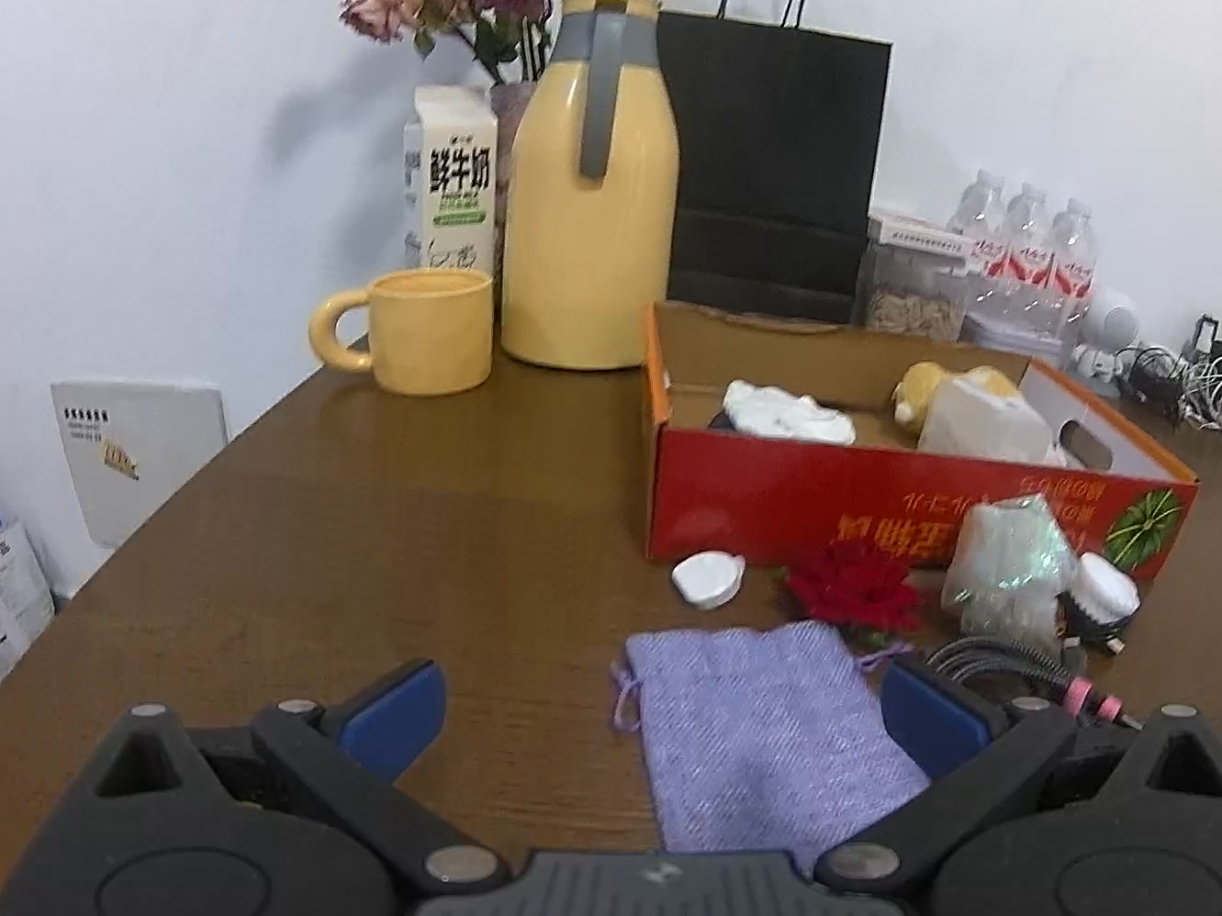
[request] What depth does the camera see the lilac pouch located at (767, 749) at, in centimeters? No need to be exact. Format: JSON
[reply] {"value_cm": 22}
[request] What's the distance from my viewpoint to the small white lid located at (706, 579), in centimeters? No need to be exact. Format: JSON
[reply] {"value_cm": 30}
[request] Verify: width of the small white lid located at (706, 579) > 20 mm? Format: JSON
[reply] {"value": true}
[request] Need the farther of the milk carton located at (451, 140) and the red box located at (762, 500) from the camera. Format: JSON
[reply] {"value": "milk carton"}
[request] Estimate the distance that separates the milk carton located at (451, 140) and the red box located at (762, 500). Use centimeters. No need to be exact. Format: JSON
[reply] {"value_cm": 45}
